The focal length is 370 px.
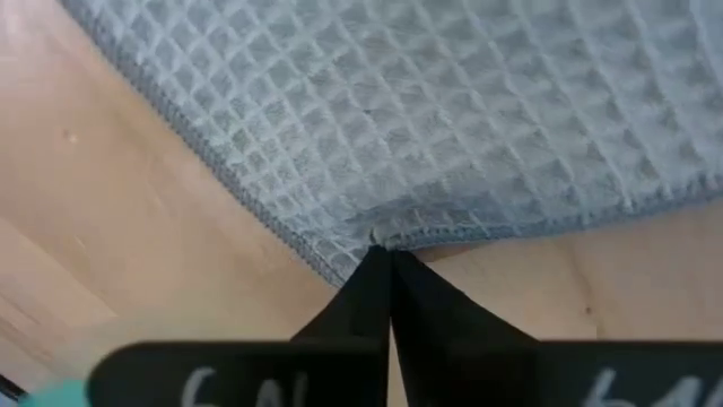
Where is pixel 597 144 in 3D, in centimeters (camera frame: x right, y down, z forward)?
(4.8, -1.2, 7.4)

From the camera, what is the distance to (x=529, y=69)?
2.83 inches

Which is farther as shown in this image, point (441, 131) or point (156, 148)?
point (156, 148)

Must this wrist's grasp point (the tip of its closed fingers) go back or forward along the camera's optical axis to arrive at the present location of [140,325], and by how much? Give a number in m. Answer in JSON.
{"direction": "forward", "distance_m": 0.055}

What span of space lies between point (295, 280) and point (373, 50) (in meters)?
0.076

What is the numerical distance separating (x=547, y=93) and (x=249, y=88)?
0.067 meters

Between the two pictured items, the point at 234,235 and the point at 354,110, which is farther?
the point at 234,235

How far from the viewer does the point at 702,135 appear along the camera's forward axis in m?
0.069

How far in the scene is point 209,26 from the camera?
0.278 ft

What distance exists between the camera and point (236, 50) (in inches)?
3.37

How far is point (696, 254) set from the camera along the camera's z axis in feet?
0.268

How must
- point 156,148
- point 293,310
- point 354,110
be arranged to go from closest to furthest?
point 354,110 < point 156,148 < point 293,310

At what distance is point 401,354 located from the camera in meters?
0.090

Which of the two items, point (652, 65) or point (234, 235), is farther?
point (234, 235)

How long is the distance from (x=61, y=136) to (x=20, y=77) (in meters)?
0.018

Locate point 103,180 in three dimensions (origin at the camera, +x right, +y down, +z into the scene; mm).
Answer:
(-85, -8, 120)

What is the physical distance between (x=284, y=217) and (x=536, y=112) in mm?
71

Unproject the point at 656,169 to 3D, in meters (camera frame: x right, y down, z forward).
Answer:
(0.060, -0.007, 0.073)

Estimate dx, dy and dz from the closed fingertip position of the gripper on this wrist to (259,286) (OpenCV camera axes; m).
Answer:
(-0.046, 0.010, 0.018)

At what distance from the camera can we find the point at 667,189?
2.92 inches

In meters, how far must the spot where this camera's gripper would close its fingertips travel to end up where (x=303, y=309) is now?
0.040

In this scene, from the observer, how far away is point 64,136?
0.114m

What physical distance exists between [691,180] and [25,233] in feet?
0.718

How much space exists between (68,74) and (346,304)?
0.101 metres

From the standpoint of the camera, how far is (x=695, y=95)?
2.61 inches

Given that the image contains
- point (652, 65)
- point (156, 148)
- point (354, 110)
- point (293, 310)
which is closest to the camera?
point (652, 65)

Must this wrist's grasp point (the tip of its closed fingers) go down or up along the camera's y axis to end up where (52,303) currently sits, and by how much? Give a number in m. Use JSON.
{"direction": "down", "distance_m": 0.029}
